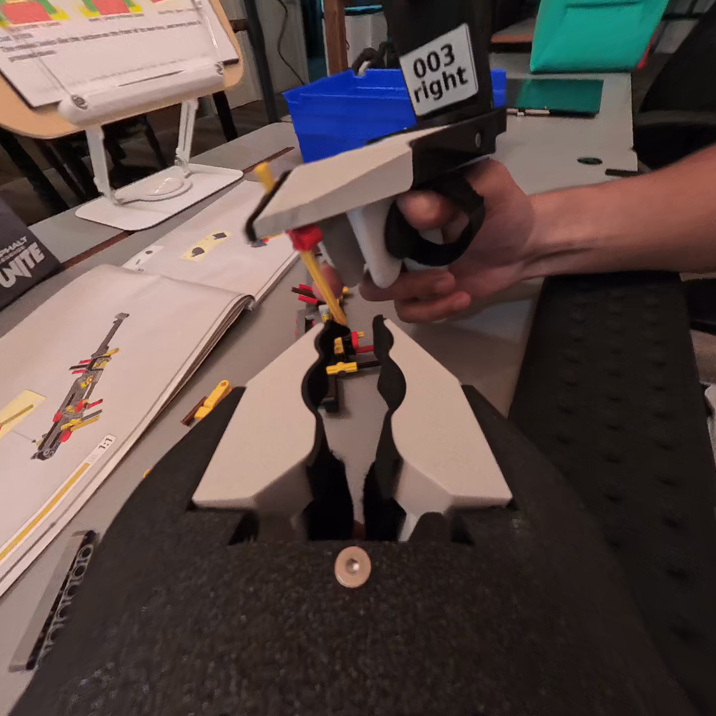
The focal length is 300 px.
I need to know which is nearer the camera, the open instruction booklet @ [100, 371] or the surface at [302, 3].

the open instruction booklet @ [100, 371]

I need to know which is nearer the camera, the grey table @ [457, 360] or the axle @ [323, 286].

the axle

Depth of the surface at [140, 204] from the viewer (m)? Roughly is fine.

~0.46 m

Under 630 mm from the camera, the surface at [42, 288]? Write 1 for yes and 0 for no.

1

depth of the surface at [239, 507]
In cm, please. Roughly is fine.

~6 cm

